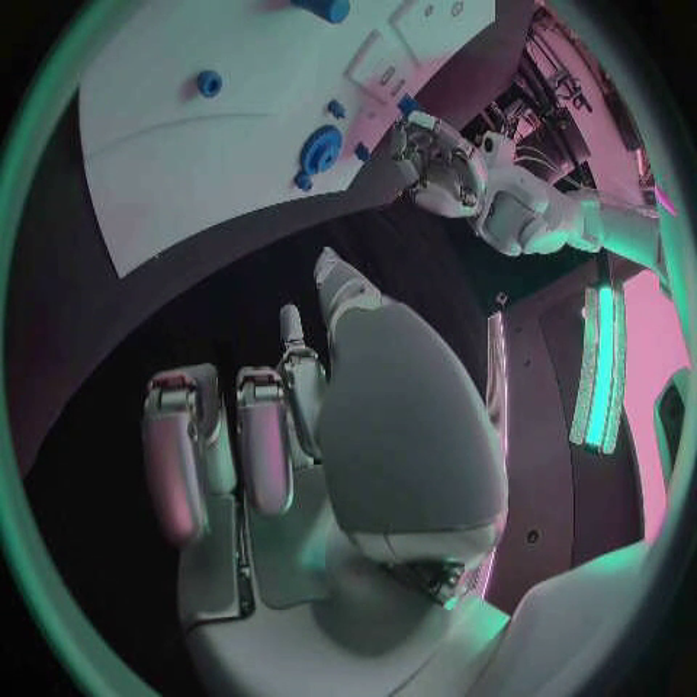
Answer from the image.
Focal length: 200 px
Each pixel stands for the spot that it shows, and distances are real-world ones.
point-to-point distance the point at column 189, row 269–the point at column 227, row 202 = 0.094 m
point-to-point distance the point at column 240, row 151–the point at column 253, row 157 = 0.019 m
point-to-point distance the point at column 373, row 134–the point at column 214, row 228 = 0.269 m
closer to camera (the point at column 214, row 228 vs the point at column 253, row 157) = the point at column 253, row 157
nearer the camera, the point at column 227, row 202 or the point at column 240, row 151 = the point at column 240, row 151
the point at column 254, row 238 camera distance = 0.281 m
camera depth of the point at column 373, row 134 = 0.245 m
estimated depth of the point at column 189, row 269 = 0.205 m
